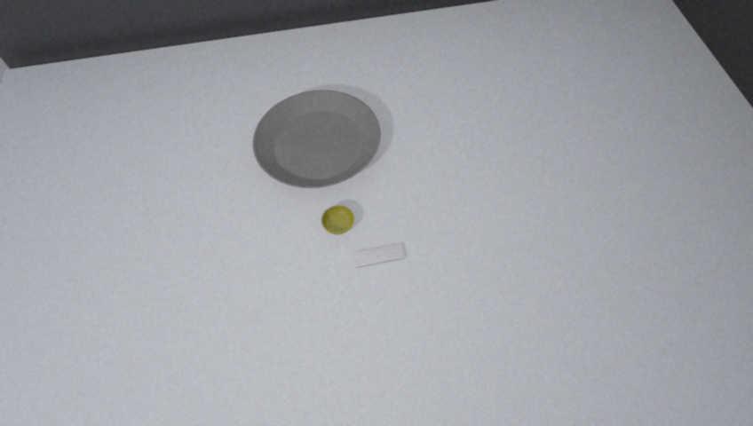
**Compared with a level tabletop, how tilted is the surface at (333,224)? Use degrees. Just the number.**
0

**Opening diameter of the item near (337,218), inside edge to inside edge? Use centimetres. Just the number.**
5

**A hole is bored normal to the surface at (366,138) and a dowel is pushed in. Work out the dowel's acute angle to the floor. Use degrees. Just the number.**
59

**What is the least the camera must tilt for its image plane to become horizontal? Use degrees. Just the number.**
33

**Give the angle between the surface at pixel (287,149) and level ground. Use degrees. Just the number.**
0

